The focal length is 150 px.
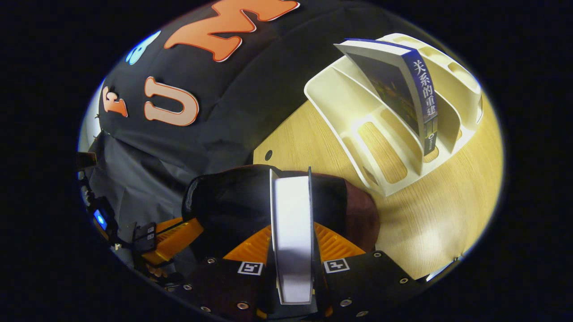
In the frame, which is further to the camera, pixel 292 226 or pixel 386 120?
pixel 386 120

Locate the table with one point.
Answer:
(429,214)

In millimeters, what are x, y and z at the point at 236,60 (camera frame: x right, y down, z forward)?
(-163, -378, 322)

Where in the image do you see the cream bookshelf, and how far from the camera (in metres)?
(358, 112), 0.300 metres

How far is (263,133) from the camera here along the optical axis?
64.4 cm

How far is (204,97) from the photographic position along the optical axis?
0.417 m

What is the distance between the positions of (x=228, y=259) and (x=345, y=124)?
1.197 ft

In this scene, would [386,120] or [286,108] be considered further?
[286,108]

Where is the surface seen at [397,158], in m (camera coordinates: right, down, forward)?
(0.230, -0.013, 0.236)

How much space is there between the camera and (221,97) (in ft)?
1.441

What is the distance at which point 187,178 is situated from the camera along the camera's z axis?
64.5 cm

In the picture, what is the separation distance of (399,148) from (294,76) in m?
0.435

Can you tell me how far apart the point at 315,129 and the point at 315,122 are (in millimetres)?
35

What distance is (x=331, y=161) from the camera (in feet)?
1.209

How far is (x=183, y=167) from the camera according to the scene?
0.596m

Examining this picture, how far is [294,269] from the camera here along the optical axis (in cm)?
8.8

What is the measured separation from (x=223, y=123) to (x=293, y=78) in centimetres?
33.6

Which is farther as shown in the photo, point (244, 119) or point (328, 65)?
point (244, 119)

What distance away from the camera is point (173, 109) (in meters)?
0.407
